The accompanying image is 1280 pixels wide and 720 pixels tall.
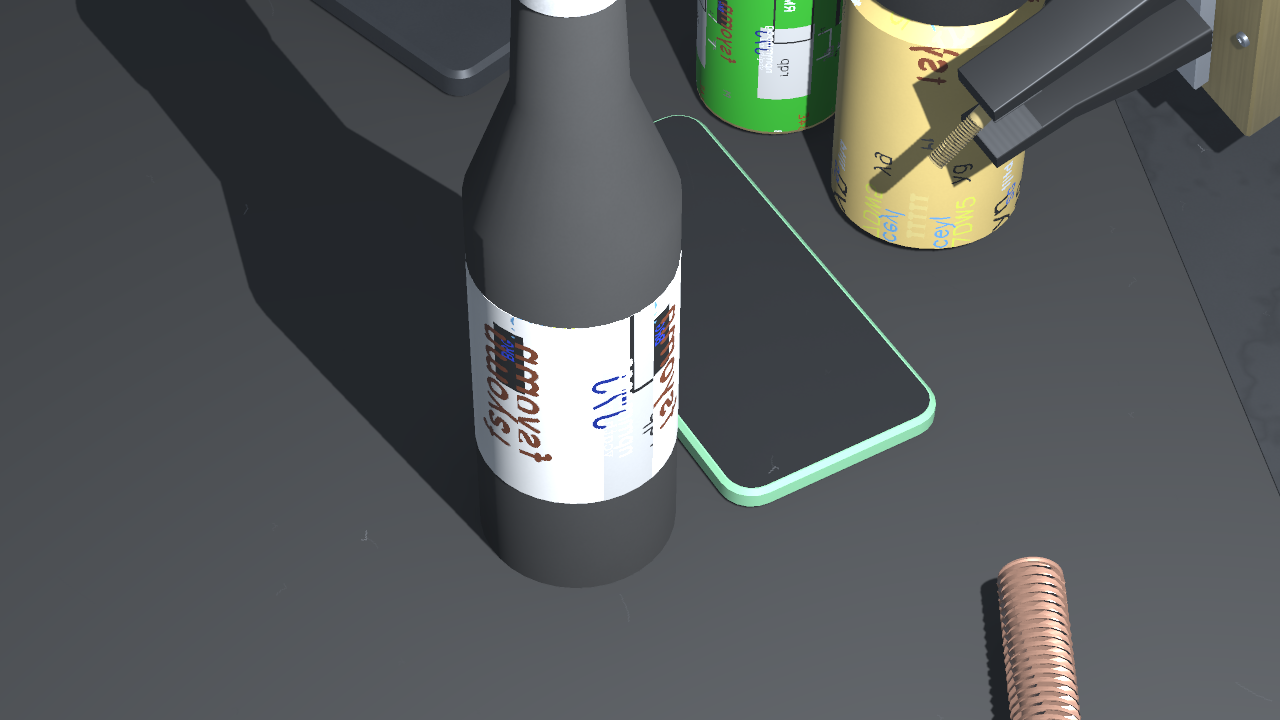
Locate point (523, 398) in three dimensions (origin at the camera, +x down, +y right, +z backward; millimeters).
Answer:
(11, -33, -844)

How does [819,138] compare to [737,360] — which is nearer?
[737,360]

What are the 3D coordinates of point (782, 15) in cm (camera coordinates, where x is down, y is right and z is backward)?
(-11.3, 4.7, -98.9)

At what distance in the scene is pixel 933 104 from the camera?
3.090ft

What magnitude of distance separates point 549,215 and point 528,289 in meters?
0.026

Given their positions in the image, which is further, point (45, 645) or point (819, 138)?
point (819, 138)

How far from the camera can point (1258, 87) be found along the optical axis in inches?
36.74

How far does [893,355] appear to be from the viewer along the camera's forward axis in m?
0.955

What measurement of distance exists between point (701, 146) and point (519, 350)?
20.8cm

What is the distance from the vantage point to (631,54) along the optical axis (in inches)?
41.78

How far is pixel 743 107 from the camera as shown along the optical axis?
102.3cm

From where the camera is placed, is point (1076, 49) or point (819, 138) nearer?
point (1076, 49)

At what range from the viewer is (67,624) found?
89.4cm

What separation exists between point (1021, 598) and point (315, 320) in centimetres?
25.4

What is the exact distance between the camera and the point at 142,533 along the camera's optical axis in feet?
3.007

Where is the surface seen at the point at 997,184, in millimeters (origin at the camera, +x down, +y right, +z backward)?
(-57, 116, -978)

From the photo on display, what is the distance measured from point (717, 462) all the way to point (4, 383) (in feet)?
0.751

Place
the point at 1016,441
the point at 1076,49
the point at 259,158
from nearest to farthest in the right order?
the point at 1076,49, the point at 1016,441, the point at 259,158

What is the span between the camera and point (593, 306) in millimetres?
812

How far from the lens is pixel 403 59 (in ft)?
3.455

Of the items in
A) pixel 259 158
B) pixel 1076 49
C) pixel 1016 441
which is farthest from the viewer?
pixel 259 158

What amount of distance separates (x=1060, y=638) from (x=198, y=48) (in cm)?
39.1

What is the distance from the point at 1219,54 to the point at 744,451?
194 millimetres
